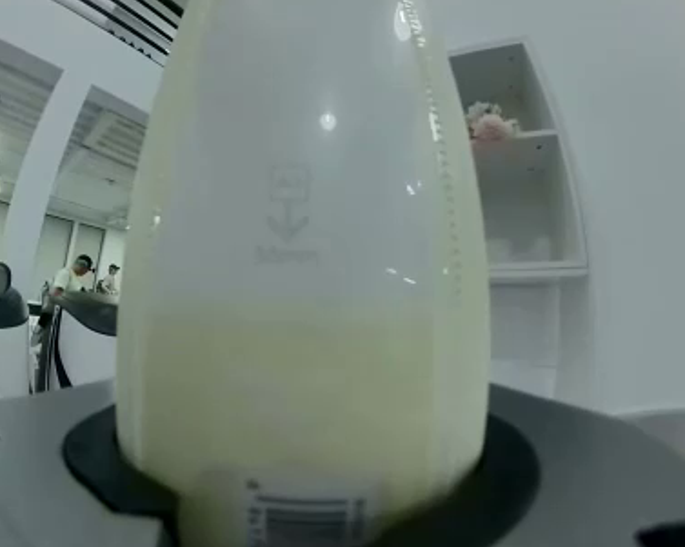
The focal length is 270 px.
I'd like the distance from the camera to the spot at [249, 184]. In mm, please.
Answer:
61 millimetres
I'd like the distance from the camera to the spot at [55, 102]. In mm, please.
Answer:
856 millimetres
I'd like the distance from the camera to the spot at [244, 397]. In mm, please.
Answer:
58 millimetres
